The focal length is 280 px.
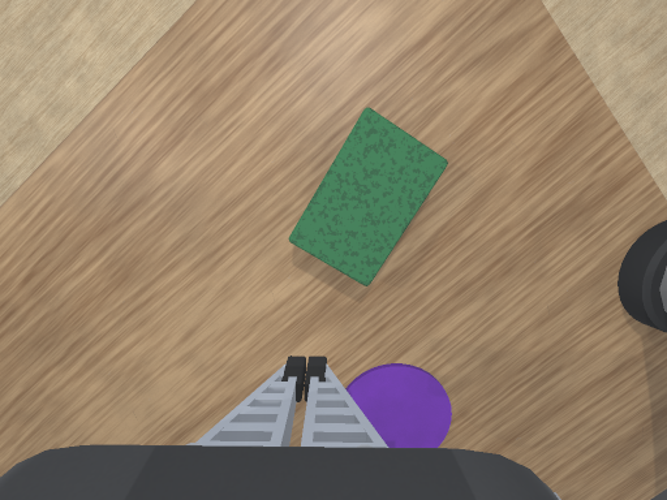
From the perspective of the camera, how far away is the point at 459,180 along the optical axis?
200mm

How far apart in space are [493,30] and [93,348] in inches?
14.48

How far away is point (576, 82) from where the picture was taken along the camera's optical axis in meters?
0.191

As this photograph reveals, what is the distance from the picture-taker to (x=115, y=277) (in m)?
0.205

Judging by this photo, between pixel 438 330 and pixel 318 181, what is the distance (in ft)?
0.487

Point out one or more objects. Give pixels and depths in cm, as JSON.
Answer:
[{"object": "sponge", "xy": [368, 198], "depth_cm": 16.8}, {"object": "coaster", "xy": [403, 405], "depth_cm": 22.7}]

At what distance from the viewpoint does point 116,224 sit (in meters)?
0.198

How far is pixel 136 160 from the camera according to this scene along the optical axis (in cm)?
19.1

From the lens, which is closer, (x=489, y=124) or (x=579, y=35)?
(x=489, y=124)

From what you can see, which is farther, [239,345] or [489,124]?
[239,345]

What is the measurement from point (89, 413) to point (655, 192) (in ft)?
1.548

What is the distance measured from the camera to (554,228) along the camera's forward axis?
209mm

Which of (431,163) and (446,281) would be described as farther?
(446,281)

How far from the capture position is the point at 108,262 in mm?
203

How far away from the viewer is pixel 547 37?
0.609ft

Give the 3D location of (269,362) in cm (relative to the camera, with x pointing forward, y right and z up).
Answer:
(22.1, -5.1, -9.0)

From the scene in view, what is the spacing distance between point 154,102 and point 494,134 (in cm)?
23.4

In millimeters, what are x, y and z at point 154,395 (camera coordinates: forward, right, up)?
(223, -144, -117)
